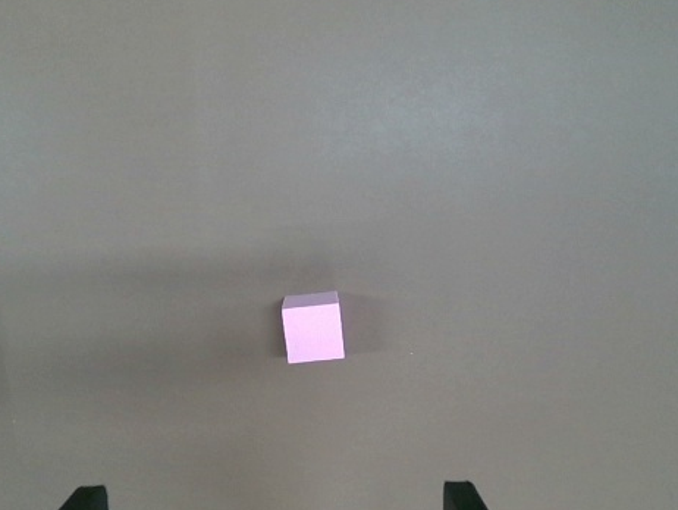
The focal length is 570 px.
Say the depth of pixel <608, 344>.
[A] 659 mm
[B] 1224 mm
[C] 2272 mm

A

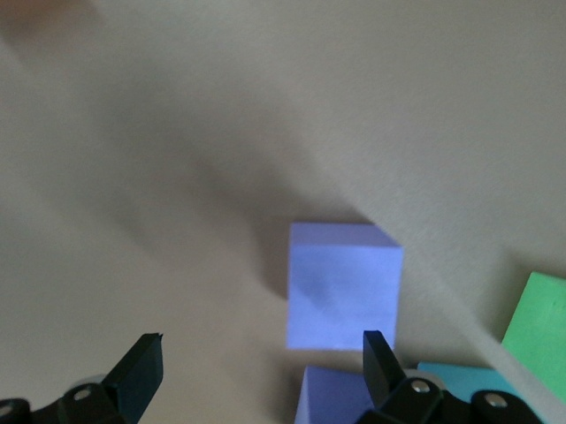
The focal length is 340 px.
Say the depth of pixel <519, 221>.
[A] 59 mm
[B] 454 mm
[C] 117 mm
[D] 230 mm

D

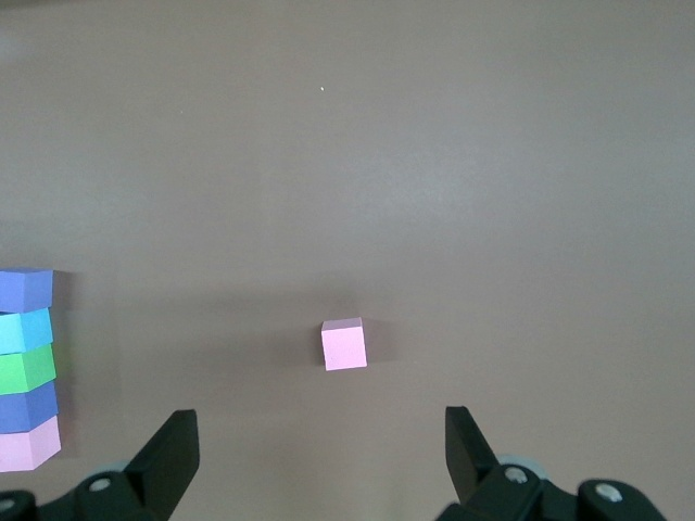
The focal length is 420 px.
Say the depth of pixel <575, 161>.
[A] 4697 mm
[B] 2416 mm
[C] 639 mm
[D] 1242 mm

C

